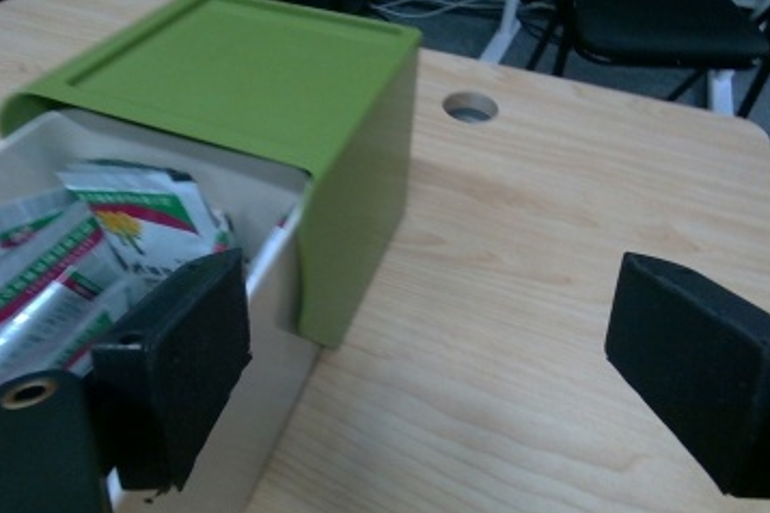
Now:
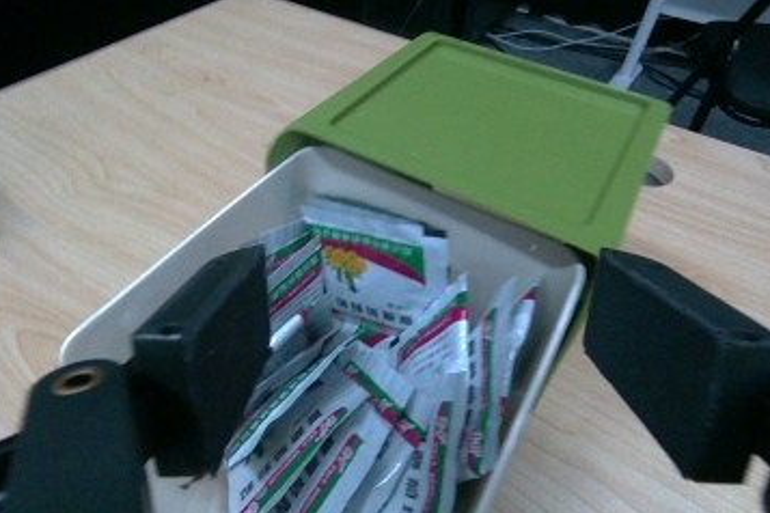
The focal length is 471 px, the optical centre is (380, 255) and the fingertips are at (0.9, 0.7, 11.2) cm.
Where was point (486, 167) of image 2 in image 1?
[229, 106]
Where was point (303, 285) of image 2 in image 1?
[78, 254]
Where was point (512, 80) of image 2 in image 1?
[279, 25]
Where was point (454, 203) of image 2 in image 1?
[197, 146]
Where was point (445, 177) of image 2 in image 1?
[178, 120]
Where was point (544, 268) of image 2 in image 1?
[293, 196]
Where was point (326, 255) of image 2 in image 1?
[102, 220]
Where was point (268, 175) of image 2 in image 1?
[3, 144]
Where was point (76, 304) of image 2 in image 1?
out of view
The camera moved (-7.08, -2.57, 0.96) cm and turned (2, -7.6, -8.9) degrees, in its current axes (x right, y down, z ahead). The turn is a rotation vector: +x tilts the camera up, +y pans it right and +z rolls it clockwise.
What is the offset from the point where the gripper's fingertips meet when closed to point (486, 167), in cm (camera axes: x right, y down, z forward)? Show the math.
Same point in image 1: (229, 106)
Lens distortion: small
Without the rotation = (229, 106) rotated by (-2, 7.6, 8.9) degrees = (319, 112)
Disparity in x = 319 - 486 = -167 px
Pixels from centre = 319 - 380 = -61 px
Depth = (focal length * move right - pixels from centre * move ahead) / disparity = (471 * (-7.08) - (-61) * 0.96) / (-167) = (-3334.68 - (-58.56)) / (-167) = -3276.12 / (-167) = 19.6 cm
Right of the camera = (x - centre x) * depth / focal length = (486 - 380) * 19.6 / 471 = 4.4 cm
Down from the camera = (y - centre y) * depth / focal length = (167 - 255) * 19.6 / 471 = -3.7 cm
Offset = (right, down, depth) - fingertips = (4.4, -3.7, 19.6) - (0.9, 0.7, 11.2) = (3.5, -4.4, 8.4) cm
Between the fingers? no
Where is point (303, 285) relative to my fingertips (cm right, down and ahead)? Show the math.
Same point in image 1: (78, 254)
Lens distortion: small
Without the rotation = (78, 254) rotated by (-2, 7.6, 8.9) degrees = (162, 231)
Disparity in x = 162 - 303 = -141 px
Pixels from centre = 162 - 380 = -218 px
Depth = (focal length * move right - pixels from centre * move ahead) / disparity = (471 * (-7.08) - (-218) * 0.96) / (-141) = (-3334.68 - (-209.28)) / (-141) = -3125.4 / (-141) = 22.2 cm
Right of the camera = (x - centre x) * depth / focal length = (303 - 380) * 22.2 / 471 = -3.6 cm
Down from the camera = (y - centre y) * depth / focal length = (285 - 255) * 22.2 / 471 = 1.4 cm
Offset = (right, down, depth) - fingertips = (-3.6, 1.4, 22.2) - (0.9, 0.7, 11.2) = (-4.5, 0.7, 11.0) cm
Between the fingers? no
